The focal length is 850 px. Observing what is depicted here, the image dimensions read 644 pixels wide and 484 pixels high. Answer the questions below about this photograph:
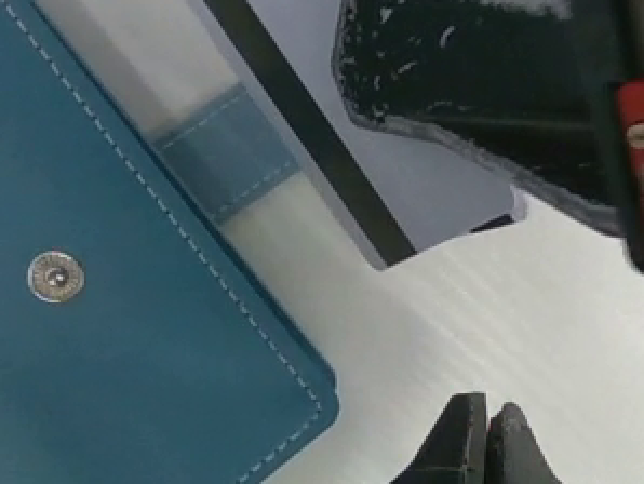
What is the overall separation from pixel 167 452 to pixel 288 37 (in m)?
0.077

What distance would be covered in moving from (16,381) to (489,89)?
9.4cm

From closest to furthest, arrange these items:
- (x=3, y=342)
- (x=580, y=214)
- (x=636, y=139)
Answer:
(x=636, y=139) → (x=580, y=214) → (x=3, y=342)

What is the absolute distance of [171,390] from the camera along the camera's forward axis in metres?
0.156

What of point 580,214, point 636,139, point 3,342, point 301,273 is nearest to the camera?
point 636,139

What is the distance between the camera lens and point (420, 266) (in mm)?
182

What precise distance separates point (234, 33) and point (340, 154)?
0.031 meters

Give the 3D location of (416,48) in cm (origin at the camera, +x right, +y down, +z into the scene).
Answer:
(1.4, -2.8, 12.3)

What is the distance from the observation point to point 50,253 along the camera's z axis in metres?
0.154

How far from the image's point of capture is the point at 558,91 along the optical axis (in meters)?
0.104

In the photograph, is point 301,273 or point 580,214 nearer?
point 580,214

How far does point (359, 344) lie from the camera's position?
0.589 feet

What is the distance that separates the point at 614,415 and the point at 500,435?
3.18 inches

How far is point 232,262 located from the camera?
0.522 feet

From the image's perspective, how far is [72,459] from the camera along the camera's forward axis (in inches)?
6.03

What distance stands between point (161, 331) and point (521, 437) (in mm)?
69

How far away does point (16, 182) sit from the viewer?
15.4 centimetres

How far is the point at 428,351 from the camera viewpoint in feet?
0.596

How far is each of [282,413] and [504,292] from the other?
0.058 m

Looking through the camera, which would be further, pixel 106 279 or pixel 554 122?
pixel 106 279

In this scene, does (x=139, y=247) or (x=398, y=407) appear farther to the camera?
(x=398, y=407)

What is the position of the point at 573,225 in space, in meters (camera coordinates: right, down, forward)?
(0.057, -0.004, 0.188)

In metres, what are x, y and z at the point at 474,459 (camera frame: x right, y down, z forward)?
(0.020, 0.029, 0.110)
